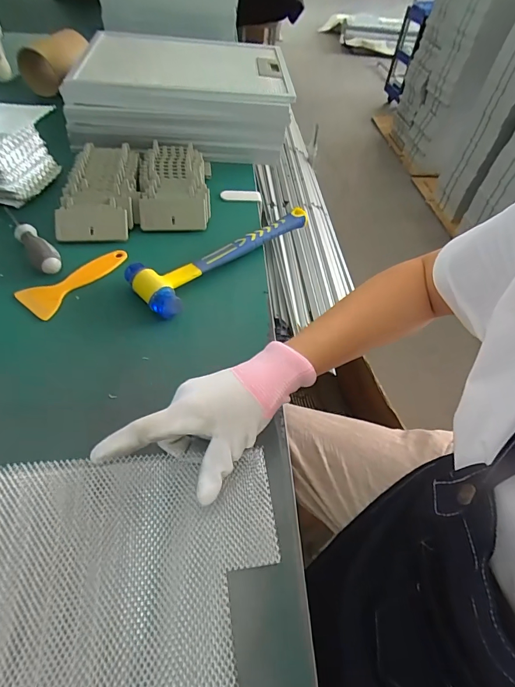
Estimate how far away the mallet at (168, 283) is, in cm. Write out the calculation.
Endpoints: (125, 280), (308, 218)
Real size ≈ 24.0 cm
Apparent size = √((308 - 125)² + (280 - 218)²) = 193 px
Focal length ≈ 390 px
Distance = focal length × real size / apparent size = 390 × 24.0 / 193 = 48.5 cm
